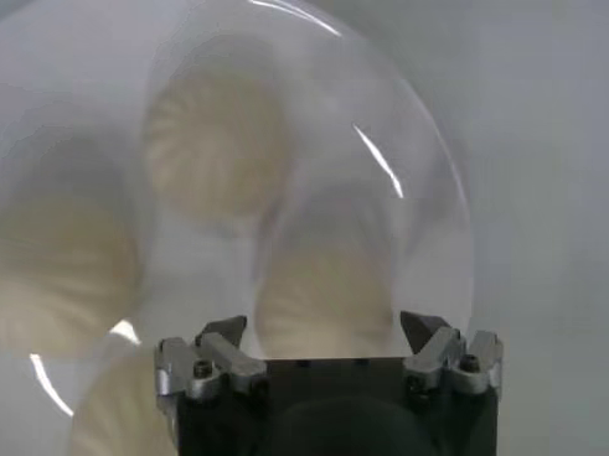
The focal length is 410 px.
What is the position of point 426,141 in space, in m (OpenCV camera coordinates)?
(0.074, -0.052, 0.247)

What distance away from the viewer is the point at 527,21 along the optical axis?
287mm

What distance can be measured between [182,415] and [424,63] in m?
0.252

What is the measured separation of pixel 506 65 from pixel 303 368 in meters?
0.255

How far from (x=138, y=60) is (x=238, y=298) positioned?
146 mm

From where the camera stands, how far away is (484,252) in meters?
0.275

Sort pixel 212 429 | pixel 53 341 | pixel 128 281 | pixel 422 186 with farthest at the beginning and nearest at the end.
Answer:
pixel 422 186 > pixel 128 281 > pixel 53 341 > pixel 212 429

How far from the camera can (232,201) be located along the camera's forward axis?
0.237m

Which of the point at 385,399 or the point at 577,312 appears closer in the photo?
the point at 385,399

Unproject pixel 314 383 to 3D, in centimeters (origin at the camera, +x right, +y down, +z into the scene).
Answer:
(0.4, 5.6, 14.5)

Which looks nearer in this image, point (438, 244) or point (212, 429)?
point (212, 429)

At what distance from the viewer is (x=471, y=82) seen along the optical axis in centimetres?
27.8

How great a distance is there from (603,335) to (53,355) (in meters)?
0.354

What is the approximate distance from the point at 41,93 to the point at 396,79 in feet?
0.641

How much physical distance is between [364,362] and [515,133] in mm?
212

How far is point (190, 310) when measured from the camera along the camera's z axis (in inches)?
9.47

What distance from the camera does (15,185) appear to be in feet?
0.725

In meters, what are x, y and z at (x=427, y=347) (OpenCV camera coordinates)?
(0.050, 0.049, 0.165)

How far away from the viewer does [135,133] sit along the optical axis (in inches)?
9.26

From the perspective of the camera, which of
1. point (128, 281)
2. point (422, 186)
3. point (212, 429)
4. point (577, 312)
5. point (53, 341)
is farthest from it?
point (577, 312)

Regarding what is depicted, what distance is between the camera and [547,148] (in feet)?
0.940

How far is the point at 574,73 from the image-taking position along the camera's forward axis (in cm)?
29.2

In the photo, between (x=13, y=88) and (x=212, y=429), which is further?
(x=13, y=88)
